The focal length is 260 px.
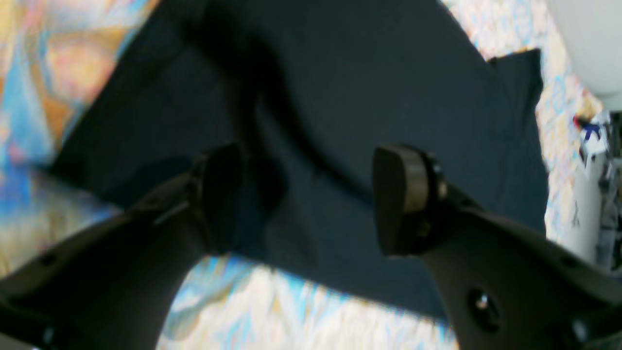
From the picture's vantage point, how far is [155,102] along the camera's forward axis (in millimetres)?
157

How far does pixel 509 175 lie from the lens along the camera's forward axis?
0.453 metres

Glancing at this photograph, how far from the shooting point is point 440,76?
328 millimetres

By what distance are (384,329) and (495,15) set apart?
52.2 centimetres

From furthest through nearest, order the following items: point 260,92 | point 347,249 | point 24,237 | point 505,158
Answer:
point 505,158 → point 347,249 → point 260,92 → point 24,237

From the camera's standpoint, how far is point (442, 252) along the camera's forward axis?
0.081 meters

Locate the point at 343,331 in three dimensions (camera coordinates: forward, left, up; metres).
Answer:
(0.245, -0.026, -0.144)

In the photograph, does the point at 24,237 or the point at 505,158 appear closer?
the point at 24,237

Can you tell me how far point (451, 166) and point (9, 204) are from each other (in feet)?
1.288

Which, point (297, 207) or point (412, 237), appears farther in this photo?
point (297, 207)

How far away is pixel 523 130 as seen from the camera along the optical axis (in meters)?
0.486

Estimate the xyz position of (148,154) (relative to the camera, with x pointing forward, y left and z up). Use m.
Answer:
(0.155, 0.099, 0.013)

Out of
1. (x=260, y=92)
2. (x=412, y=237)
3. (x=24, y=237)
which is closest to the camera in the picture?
(x=412, y=237)

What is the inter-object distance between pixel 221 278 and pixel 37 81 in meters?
0.148

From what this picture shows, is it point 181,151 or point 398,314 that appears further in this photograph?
point 398,314

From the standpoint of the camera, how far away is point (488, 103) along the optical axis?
408 mm

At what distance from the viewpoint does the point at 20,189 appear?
0.125m

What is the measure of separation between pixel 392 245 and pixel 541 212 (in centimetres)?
63.0

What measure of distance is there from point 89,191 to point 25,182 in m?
0.025

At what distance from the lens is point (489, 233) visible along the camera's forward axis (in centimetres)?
6.5

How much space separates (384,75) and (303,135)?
0.118 m

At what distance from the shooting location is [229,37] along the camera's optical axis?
182 millimetres

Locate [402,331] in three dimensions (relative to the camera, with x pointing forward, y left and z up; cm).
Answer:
(29.6, -9.7, -17.4)
